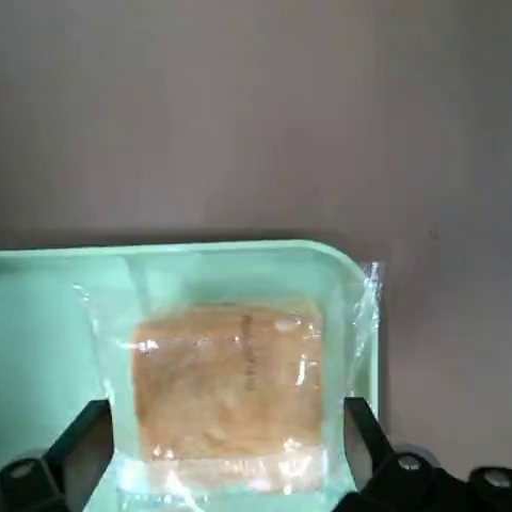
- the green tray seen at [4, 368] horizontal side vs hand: Left
